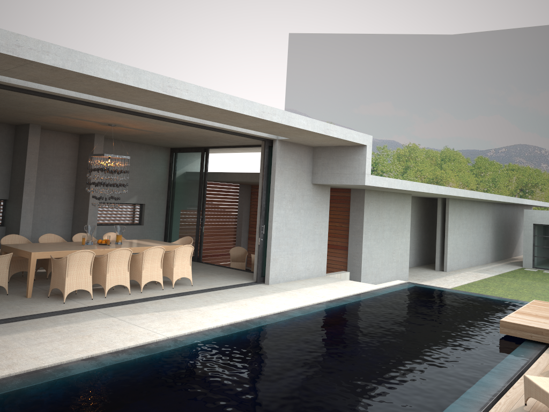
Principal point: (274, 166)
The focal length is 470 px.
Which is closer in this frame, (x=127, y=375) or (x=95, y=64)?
(x=127, y=375)

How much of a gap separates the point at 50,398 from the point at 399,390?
3.44 metres

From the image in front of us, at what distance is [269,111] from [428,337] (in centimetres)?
439

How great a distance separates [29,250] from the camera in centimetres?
823

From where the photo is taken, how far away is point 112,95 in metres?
6.84

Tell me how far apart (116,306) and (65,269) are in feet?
3.44

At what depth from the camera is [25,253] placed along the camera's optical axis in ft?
26.7

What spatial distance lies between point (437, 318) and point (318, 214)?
14.3 feet

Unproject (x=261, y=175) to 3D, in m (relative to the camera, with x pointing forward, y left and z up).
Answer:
(10.99, 0.30, -0.21)

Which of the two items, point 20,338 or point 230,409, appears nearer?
point 230,409

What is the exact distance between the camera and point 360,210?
14.0m

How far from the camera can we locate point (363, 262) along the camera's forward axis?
45.4 ft

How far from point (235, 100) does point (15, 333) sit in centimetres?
446

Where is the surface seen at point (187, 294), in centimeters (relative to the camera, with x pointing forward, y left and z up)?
(900, 166, -243)

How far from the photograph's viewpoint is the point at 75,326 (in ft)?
21.5

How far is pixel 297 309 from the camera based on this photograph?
27.4 ft

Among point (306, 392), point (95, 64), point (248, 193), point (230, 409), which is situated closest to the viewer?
point (230, 409)

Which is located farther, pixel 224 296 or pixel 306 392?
pixel 224 296

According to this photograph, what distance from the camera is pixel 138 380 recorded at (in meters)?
4.87

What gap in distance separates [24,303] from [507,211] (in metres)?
25.4

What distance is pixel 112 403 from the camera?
4.30 m

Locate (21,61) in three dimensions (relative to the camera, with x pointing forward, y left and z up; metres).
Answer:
(5.24, 2.80, 1.15)

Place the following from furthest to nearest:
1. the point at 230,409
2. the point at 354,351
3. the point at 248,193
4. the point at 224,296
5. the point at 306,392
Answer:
the point at 248,193 → the point at 224,296 → the point at 354,351 → the point at 306,392 → the point at 230,409
